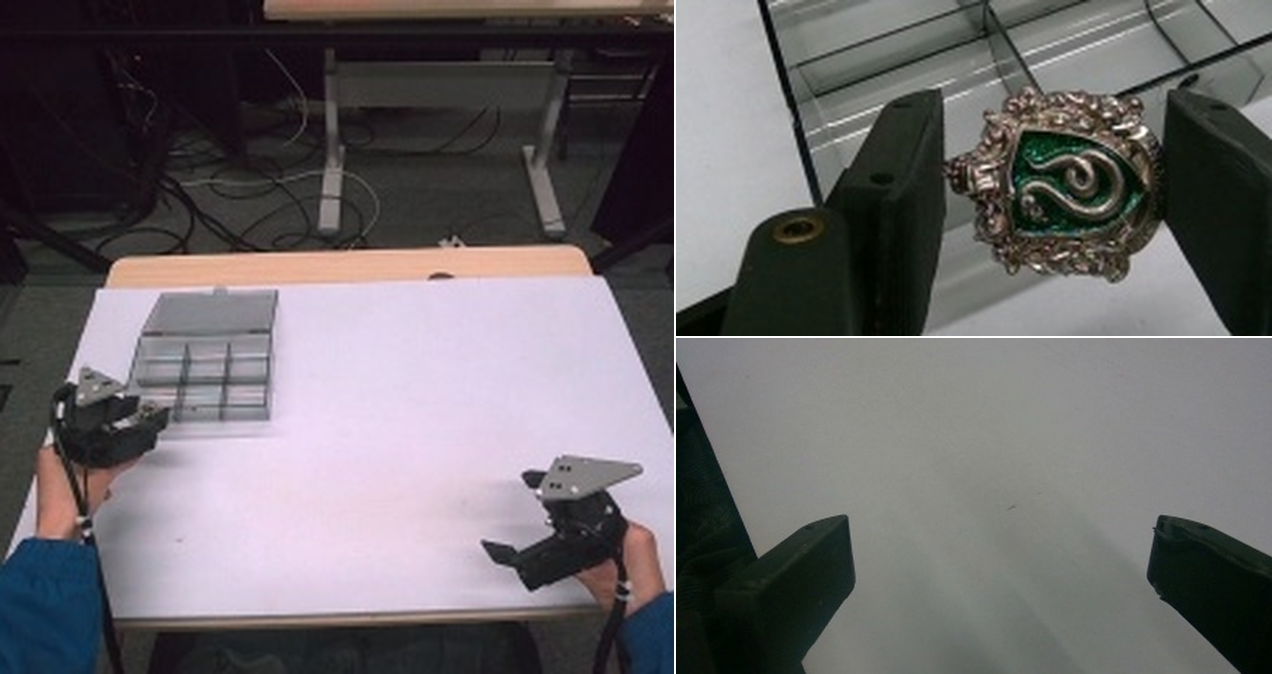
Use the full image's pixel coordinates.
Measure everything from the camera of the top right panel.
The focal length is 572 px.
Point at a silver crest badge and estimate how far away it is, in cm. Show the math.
Position in the image: (1060, 182)
Endpoints: (947, 172), (1162, 193)
Size in pixels = √((1162 − 947)² + (193 − 172)²) = 216 px
Physical size ≈ 3.5 cm
Distance from the camera = focal length × physical size / size in pixels = 572 × 3.5 / 216 = 9.3 cm
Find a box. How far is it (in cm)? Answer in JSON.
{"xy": [1086, 14], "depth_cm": 19.9}
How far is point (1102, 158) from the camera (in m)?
0.090
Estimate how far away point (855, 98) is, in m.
0.184
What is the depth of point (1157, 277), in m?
0.155
